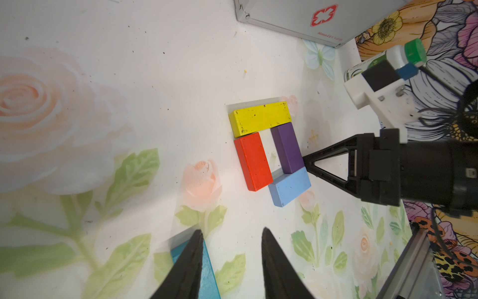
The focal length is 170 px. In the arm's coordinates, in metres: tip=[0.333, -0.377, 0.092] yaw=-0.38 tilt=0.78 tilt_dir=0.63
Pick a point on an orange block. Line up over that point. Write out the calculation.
Orange block: pixel (258, 176)
Where the gripper would land: (194, 212)
Error right in the image: about 0.067 m
Error up in the image: about 0.033 m
Image right, in the arm's axes = (cos(yaw), sin(yaw)) = (cos(-0.38), sin(-0.38)) = (0.929, -0.371)
Image up, in the arm's axes = (-sin(yaw), cos(yaw)) = (0.371, 0.929)
Move = error right * image right + error up * image up = 0.067 * (0.929, -0.371) + 0.033 * (0.371, 0.929) = (0.074, 0.006) m
Target = tip + move = (0.333, -0.377) + (0.074, 0.006) = (0.407, -0.371) m
Length of the move = sqrt(0.074^2 + 0.006^2) = 0.074 m
Lined up already (within 0.02 m)? 0.074 >= 0.02, so no
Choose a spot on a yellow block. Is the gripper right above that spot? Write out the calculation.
Yellow block: pixel (253, 119)
Where the gripper would land: (194, 212)
Error right in the image: about 0.064 m
Error up in the image: about 0.096 m
Image right, in the arm's axes = (cos(yaw), sin(yaw)) = (cos(-0.38), sin(-0.38)) = (0.929, -0.371)
Image up, in the arm's axes = (-sin(yaw), cos(yaw)) = (0.371, 0.929)
Move = error right * image right + error up * image up = 0.064 * (0.929, -0.371) + 0.096 * (0.371, 0.929) = (0.095, 0.065) m
Target = tip + move = (0.333, -0.377) + (0.095, 0.065) = (0.428, -0.312) m
Length of the move = sqrt(0.095^2 + 0.065^2) = 0.115 m
Lined up (within 0.02 m)? 0.115 >= 0.02, so no
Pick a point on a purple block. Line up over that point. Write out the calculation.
Purple block: pixel (286, 142)
Where the gripper would land: (194, 212)
Error right in the image: about 0.116 m
Error up in the image: about 0.074 m
Image right, in the arm's axes = (cos(yaw), sin(yaw)) = (cos(-0.38), sin(-0.38)) = (0.929, -0.371)
Image up, in the arm's axes = (-sin(yaw), cos(yaw)) = (0.371, 0.929)
Move = error right * image right + error up * image up = 0.116 * (0.929, -0.371) + 0.074 * (0.371, 0.929) = (0.135, 0.026) m
Target = tip + move = (0.333, -0.377) + (0.135, 0.026) = (0.468, -0.351) m
Length of the move = sqrt(0.135^2 + 0.026^2) = 0.137 m
Lined up already (within 0.02 m)? 0.137 >= 0.02, so no
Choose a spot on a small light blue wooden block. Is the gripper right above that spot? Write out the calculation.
Small light blue wooden block: pixel (289, 185)
Where the gripper would land: (194, 212)
Error right in the image: about 0.118 m
Error up in the image: about 0.022 m
Image right, in the arm's axes = (cos(yaw), sin(yaw)) = (cos(-0.38), sin(-0.38)) = (0.929, -0.371)
Image up, in the arm's axes = (-sin(yaw), cos(yaw)) = (0.371, 0.929)
Move = error right * image right + error up * image up = 0.118 * (0.929, -0.371) + 0.022 * (0.371, 0.929) = (0.118, -0.023) m
Target = tip + move = (0.333, -0.377) + (0.118, -0.023) = (0.451, -0.400) m
Length of the move = sqrt(0.118^2 + (-0.023)^2) = 0.120 m
Lined up (within 0.02 m)? 0.120 >= 0.02, so no
